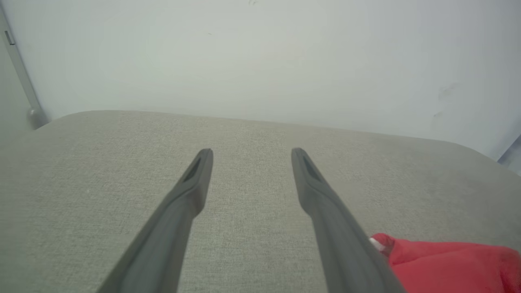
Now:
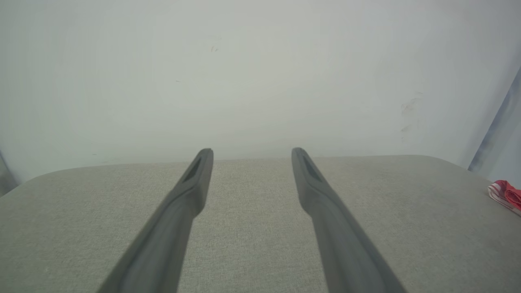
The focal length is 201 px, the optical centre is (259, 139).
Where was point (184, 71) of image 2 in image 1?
[218, 23]
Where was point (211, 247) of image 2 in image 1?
[243, 191]
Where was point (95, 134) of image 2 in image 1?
[125, 81]
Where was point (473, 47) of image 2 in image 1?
out of view
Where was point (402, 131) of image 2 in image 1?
[435, 116]
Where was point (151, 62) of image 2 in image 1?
[186, 9]
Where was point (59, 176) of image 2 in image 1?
[93, 113]
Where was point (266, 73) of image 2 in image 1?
[303, 34]
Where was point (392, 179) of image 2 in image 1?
[423, 158]
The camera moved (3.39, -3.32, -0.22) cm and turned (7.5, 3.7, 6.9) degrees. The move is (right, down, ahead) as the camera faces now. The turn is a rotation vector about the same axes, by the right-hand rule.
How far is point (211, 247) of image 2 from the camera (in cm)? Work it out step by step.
Same point in image 1: (243, 191)
Lens distortion: small
With the camera's turn undone = (243, 191) rotated by (-7.5, -3.7, -6.9) degrees = (237, 223)
Disparity in x = 237 - 211 = 26 px
Pixels from centre = 237 - 259 = -22 px
Depth = (focal length * move right - pixels from centre * move ahead) / disparity = (201 * 3.39 - (-22) * (-0.22)) / 26 = (681.39 - 4.84) / 26 = 676.55 / 26 = 26.0 cm
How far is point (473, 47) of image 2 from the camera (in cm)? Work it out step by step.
Same point in image 1: out of view, so can't triangulate
Depth ≈ 70.5 cm
